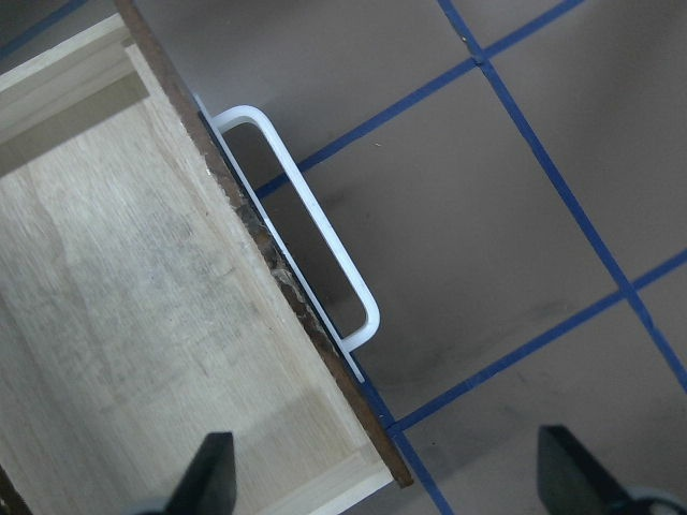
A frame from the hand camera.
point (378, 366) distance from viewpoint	44.3 centimeters.
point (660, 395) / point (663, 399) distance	0.5 centimeters.
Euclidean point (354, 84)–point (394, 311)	20.4 centimeters.
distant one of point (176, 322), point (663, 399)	Point (663, 399).
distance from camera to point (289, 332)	33.7 centimeters.
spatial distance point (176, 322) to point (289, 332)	7.5 centimeters.
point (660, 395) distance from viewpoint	43.0 centimeters.
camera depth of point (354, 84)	44.1 centimeters.
